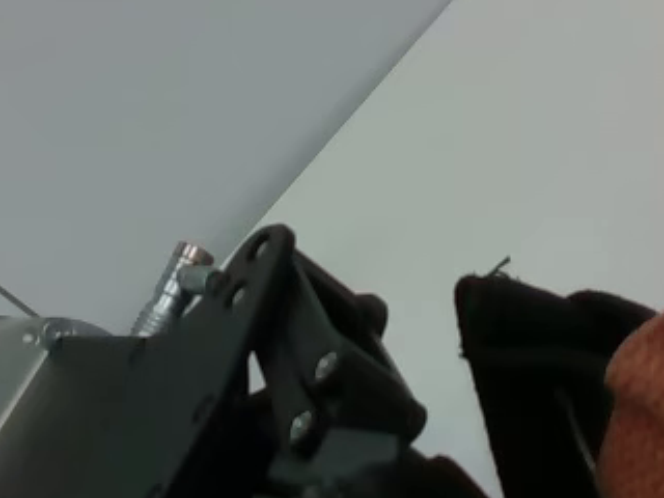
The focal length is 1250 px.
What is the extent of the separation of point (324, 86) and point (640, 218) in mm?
303

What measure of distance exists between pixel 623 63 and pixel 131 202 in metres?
0.318

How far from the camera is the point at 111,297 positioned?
81.8 cm

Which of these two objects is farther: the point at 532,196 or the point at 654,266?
the point at 532,196

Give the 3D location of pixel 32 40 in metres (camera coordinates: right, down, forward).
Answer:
(-0.178, -0.124, 0.739)

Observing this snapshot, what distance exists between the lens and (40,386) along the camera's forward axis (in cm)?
28.8

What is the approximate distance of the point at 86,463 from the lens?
243mm

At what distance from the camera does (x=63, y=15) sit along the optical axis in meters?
0.742

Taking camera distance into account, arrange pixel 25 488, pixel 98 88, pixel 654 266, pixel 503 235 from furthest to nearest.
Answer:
pixel 98 88, pixel 503 235, pixel 654 266, pixel 25 488

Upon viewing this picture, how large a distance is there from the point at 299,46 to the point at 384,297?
0.218 meters

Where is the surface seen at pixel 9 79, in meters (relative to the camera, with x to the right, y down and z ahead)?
(-0.192, -0.101, 0.741)

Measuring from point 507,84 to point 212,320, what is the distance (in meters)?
0.518

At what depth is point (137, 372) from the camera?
248mm

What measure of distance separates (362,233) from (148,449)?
1.667 feet

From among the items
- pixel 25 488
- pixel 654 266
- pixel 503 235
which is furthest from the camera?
pixel 503 235

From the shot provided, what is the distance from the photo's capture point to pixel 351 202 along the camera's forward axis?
0.753 metres

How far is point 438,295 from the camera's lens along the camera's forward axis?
641 mm

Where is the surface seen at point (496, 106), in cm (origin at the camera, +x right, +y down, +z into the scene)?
(9.3, -8.0, 71.4)

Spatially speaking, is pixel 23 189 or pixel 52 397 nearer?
pixel 52 397

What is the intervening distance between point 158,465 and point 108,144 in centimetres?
59.1

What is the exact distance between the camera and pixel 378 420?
0.194 meters

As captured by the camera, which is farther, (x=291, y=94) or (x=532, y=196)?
(x=291, y=94)

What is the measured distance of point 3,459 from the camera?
282 mm
